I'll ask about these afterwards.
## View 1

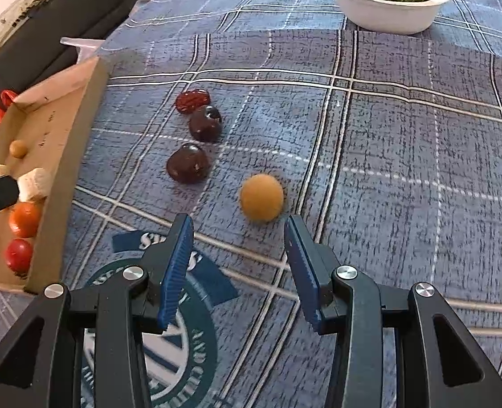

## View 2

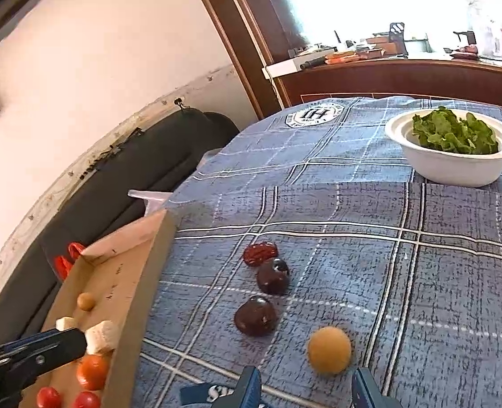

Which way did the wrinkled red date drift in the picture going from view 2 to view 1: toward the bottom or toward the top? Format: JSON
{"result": "toward the top"}
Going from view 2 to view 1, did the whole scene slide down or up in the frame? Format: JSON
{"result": "up"}
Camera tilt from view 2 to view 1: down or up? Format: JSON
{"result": "down"}
